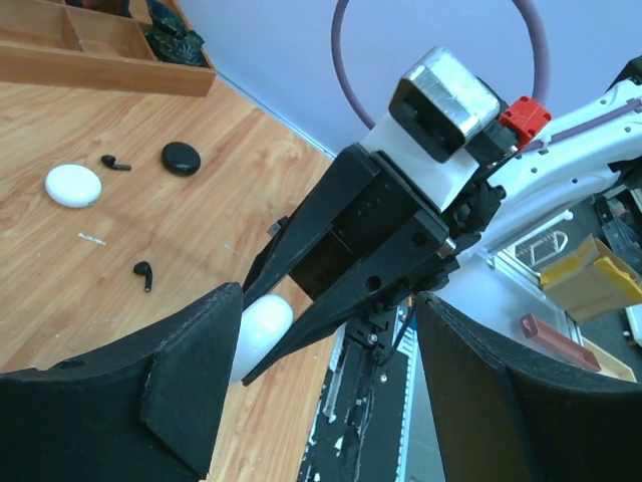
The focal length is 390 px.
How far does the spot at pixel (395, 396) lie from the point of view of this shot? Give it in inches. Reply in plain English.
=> About 20 inches.
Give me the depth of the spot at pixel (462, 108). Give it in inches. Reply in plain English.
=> 7 inches or so.
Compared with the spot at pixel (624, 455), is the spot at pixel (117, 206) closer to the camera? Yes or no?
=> no
